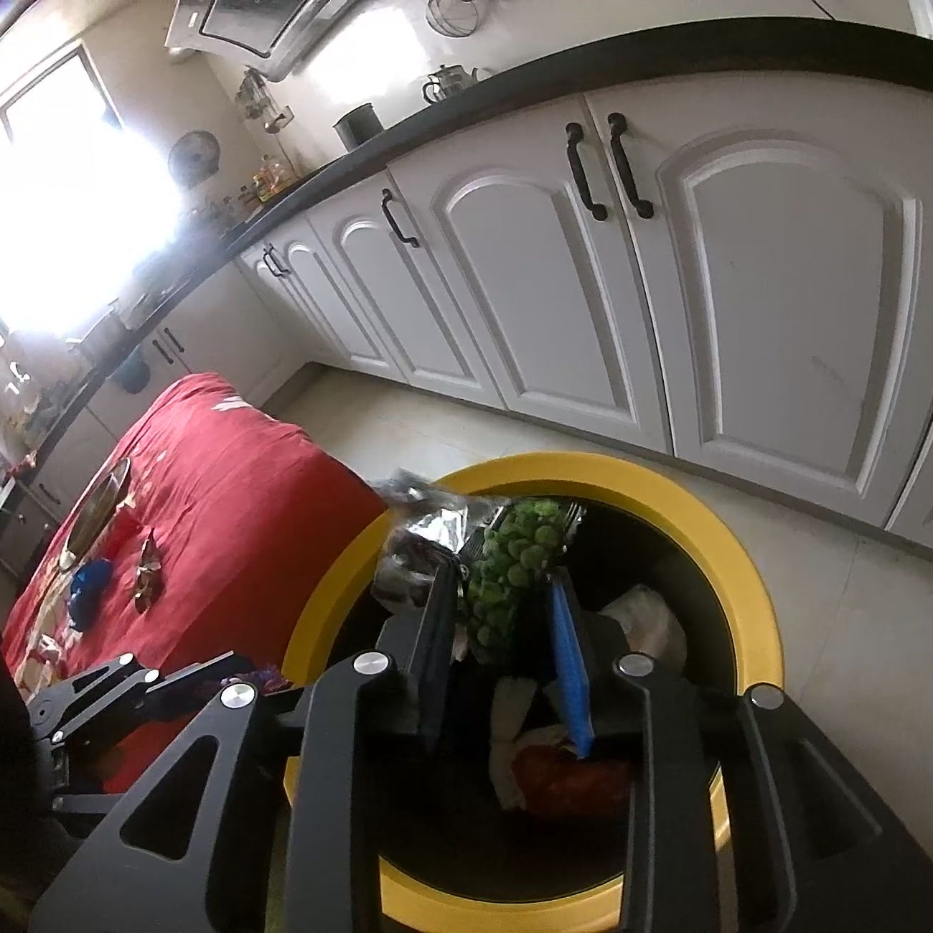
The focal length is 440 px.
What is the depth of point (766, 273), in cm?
37.7
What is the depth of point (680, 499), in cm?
21.3
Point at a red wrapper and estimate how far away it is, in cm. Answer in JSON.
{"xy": [569, 779], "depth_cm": 29.6}
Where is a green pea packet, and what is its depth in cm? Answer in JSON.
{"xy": [515, 568], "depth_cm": 11.1}
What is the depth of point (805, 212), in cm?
29.1
